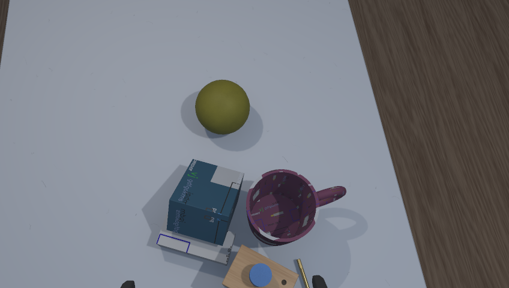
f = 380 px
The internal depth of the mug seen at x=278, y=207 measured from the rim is 7 centimetres.
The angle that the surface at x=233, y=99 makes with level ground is 24°.
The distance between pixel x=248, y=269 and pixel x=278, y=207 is 11 centimetres.
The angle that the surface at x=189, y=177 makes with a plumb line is 56°.
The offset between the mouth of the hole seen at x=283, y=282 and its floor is 1 centimetre.
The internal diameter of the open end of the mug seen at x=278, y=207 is 7 centimetres.
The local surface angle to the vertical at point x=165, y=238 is 90°.
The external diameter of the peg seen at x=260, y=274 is 2 centimetres.
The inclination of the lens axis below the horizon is 68°.
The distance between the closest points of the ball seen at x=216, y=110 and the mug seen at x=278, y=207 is 8 centimetres.
